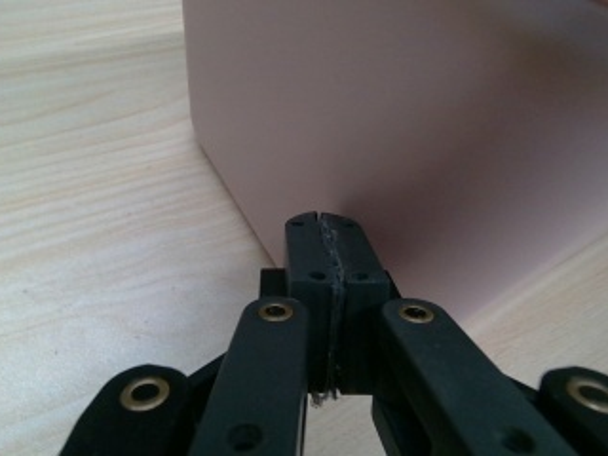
The estimated depth of the spot at pixel (149, 263) from the camera is 158 millimeters.
The estimated depth of the spot at pixel (399, 329) from the camera is 70 millimeters.
The estimated depth of the spot at pixel (29, 251) from the camera is 152 millimeters.
The estimated depth of the spot at pixel (160, 322) from the camera is 145 millimeters.
The estimated depth of the spot at pixel (76, 415) from the camera is 124 millimeters.
The estimated depth of the spot at pixel (152, 352) from the camera is 139 millimeters.
A string stretched from the spot at pixel (399, 329) to the spot at pixel (152, 352) would measure 100 millimeters.
